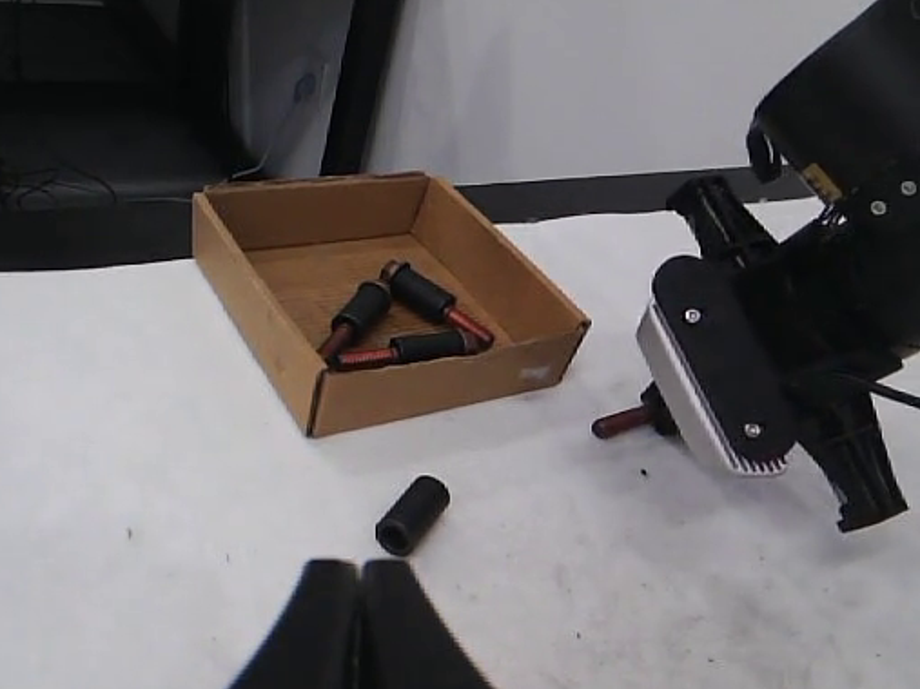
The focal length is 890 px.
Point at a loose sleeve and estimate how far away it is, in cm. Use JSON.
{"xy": [412, 514], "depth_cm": 35.8}
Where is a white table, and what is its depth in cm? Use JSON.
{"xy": [39, 461], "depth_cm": 36.2}
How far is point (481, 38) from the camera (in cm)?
123.6
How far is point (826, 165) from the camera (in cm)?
29.7
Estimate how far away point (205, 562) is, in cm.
33.8
